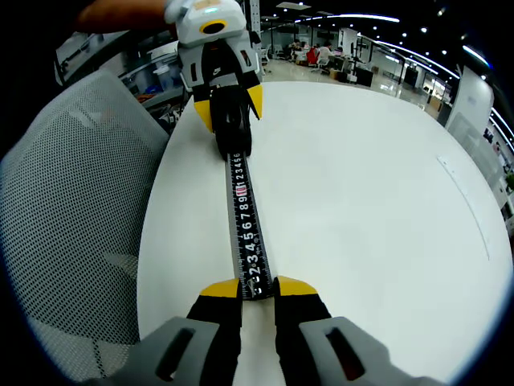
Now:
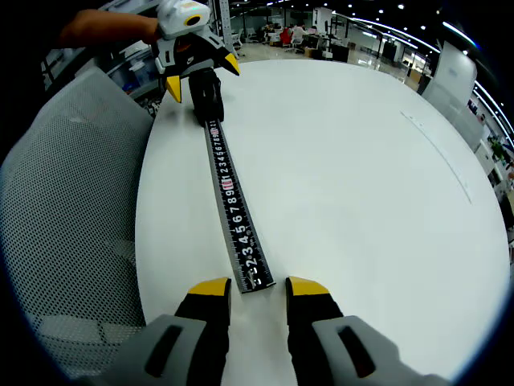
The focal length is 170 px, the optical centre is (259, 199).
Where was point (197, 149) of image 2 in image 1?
[214, 192]
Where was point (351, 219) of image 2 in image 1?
[383, 303]
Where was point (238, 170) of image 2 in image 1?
[264, 232]
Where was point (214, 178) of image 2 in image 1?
[232, 241]
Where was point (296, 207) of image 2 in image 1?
[329, 291]
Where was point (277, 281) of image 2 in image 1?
hidden
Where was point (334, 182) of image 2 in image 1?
[374, 258]
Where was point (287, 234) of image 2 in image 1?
hidden
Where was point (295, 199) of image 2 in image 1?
[330, 280]
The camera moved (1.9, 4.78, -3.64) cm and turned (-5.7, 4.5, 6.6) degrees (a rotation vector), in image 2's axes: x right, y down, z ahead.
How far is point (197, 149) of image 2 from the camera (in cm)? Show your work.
Match in image 1: (214, 192)
Lens distortion: too large to triangulate
Depth by eye ≈ 21.3 cm
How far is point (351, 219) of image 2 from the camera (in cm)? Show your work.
Match in image 1: (383, 303)
Lens distortion: too large to triangulate
Depth by eye ≈ 15.1 cm
